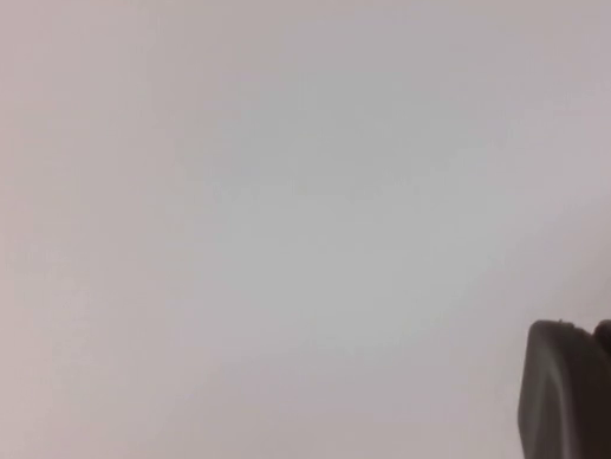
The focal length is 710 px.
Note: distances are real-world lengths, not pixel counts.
How far off is the point at column 19, row 264 from the point at column 70, row 36? Roughly is fine.
14 centimeters
Quick one: depth of the point at column 149, row 6? Roughly is fine.
41 centimeters
Find the distance between the point at column 400, row 38 and the camera. Roughly is fine.
40 centimeters
Give me the depth of the point at column 70, row 36. Roughly is fine.
42 centimeters
